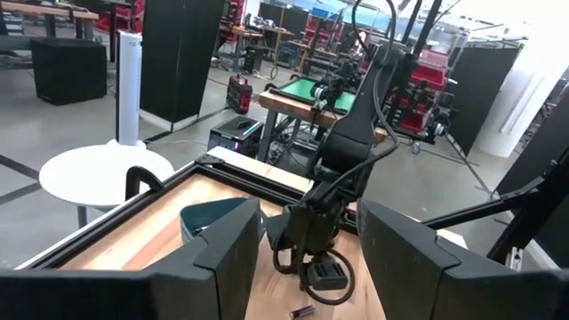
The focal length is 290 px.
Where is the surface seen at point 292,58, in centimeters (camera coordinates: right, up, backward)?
(10.9, 196.3, -540.8)

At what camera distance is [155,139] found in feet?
9.242

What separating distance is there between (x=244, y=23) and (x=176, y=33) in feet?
9.496

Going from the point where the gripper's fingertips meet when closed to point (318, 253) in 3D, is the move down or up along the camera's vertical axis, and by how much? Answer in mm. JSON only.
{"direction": "down", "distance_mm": 126}

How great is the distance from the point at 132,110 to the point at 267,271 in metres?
2.243

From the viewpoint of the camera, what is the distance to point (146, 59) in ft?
9.771

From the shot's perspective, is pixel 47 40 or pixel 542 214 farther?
pixel 47 40

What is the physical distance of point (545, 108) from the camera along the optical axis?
447.2 cm

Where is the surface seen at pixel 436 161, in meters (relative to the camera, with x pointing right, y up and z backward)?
(2.263, 0.018, -4.326)

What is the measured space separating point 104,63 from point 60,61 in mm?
486

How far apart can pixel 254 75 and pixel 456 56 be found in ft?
11.499

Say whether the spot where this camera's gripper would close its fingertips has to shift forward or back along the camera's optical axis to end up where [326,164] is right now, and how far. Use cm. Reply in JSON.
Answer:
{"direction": "forward", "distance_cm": 29.8}

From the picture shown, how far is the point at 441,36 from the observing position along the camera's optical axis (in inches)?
190.56

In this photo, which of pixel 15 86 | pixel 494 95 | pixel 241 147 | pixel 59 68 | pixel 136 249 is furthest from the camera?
pixel 494 95

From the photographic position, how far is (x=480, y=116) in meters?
4.321

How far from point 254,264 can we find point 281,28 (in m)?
5.676

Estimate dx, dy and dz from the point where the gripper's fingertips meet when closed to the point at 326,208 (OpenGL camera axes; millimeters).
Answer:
(43, -41, -266)

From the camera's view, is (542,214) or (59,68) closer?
(542,214)

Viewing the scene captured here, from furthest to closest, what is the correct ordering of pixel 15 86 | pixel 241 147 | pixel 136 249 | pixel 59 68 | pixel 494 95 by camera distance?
1. pixel 494 95
2. pixel 15 86
3. pixel 59 68
4. pixel 241 147
5. pixel 136 249

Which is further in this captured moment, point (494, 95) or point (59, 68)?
point (494, 95)

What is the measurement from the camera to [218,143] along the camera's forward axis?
1877 mm

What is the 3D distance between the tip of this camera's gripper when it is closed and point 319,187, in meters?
0.286

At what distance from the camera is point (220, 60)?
563.3 centimetres

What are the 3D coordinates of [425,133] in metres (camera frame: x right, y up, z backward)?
(0.820, 0.170, -1.689)

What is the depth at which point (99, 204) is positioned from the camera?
0.845 meters

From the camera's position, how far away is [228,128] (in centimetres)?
195.4

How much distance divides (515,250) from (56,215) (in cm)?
206.6
